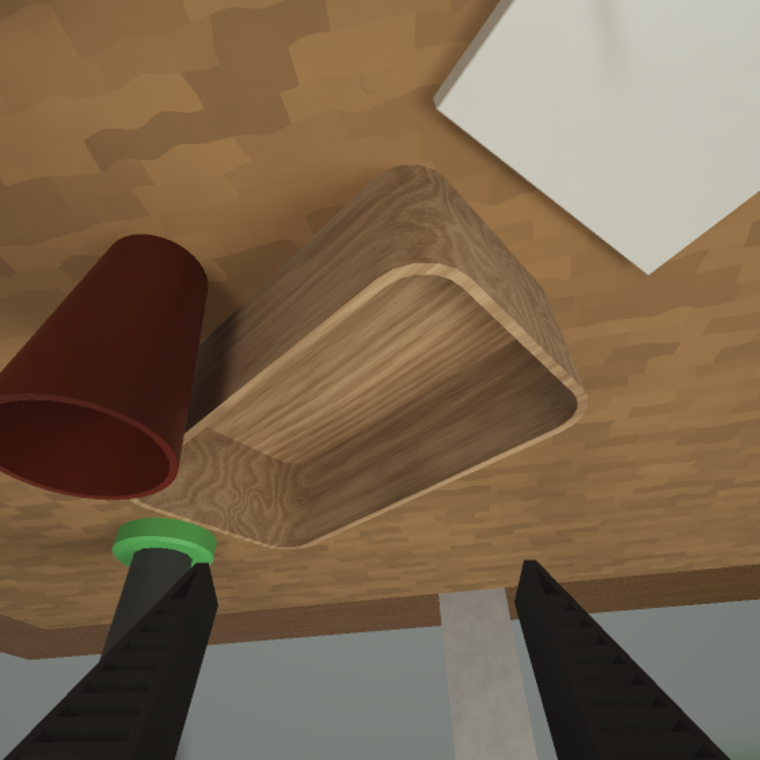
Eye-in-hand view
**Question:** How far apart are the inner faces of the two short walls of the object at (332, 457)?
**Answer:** 22 cm

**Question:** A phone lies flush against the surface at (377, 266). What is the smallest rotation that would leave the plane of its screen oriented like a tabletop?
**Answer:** 90°

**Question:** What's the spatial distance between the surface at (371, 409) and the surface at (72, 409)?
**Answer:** 17 cm

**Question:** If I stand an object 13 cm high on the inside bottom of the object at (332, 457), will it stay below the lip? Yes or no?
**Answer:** No

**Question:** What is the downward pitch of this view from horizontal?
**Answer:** 41°

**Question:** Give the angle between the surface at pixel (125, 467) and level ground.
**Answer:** 84°

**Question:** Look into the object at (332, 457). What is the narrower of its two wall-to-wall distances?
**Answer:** 12 cm

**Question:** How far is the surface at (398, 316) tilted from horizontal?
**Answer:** 0°

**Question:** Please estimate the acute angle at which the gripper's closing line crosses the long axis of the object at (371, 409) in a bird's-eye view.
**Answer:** 45°

